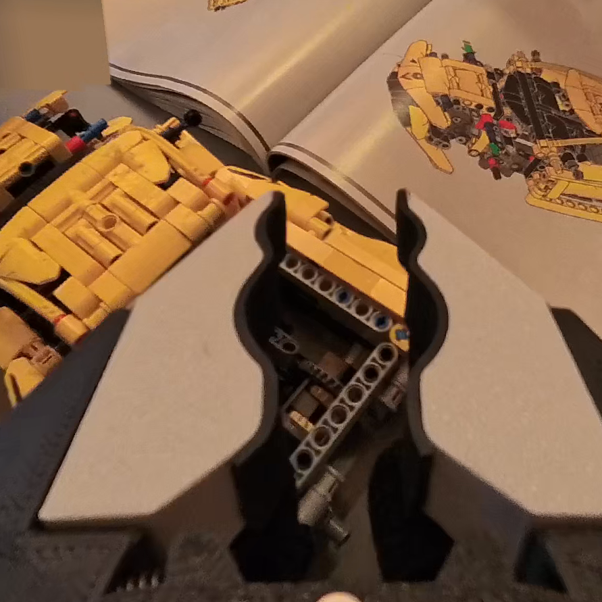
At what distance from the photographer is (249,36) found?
285 mm

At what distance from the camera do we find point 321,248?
0.190 meters

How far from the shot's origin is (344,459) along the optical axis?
19.5cm

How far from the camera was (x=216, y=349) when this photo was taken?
0.088 meters

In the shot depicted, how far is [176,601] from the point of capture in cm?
5.5

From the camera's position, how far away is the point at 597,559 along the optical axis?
2.31 inches

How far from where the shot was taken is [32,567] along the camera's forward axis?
0.064m

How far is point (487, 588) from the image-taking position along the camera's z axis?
54mm
